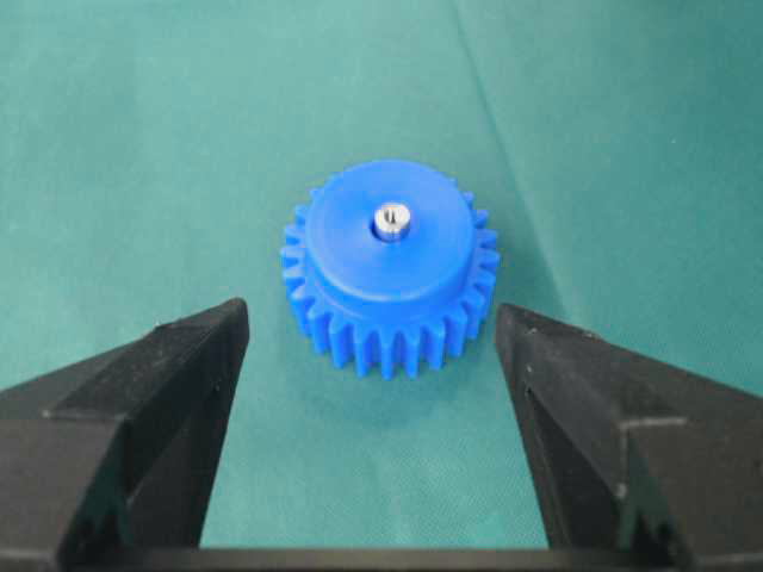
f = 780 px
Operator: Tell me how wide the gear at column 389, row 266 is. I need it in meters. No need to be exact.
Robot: Roughly 0.08 meters.
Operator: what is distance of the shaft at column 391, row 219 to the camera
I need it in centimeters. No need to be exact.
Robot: Maybe 27 centimeters.
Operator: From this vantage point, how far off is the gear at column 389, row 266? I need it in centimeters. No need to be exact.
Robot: About 26 centimeters from the camera.
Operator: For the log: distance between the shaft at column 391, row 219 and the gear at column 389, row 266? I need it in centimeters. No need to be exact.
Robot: approx 2 centimeters
